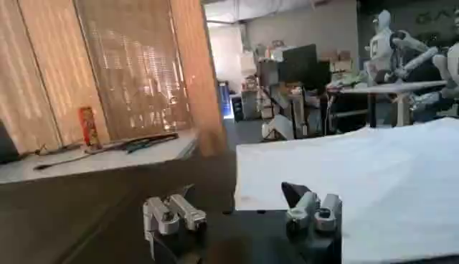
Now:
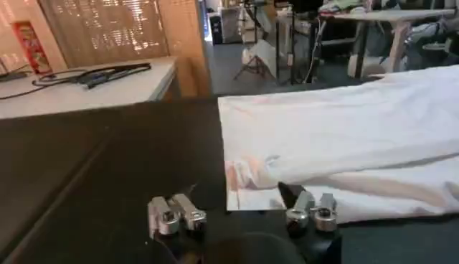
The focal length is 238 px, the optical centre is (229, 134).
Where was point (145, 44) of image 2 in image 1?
[174, 122]
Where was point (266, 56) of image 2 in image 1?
[283, 128]
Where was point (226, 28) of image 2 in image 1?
[246, 106]
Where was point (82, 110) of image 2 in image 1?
[123, 168]
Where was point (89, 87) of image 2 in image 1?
[128, 152]
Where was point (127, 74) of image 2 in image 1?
[159, 142]
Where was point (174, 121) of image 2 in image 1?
[194, 171]
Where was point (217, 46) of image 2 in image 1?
[239, 122]
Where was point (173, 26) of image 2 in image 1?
[197, 105]
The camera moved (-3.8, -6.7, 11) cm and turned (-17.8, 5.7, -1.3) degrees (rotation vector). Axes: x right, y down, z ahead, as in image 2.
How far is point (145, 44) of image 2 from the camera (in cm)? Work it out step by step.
Match in image 1: (174, 122)
Lens distortion: small
Corrected for the turn = (174, 122) rotated by (17.8, -5.7, 1.3) degrees = (145, 41)
Parallax in y = 41 − 44 = -3 px, too small to triangulate
Depth by eye ≈ 115.2 cm
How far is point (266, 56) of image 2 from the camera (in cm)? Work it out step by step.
Match in image 1: (283, 128)
Lens distortion: small
Corrected for the turn = (283, 128) rotated by (17.8, -5.7, 1.3) degrees = (262, 53)
Parallax in x = 262 − 266 = -4 px, too small to triangulate
Depth by eye ≈ 308.8 cm
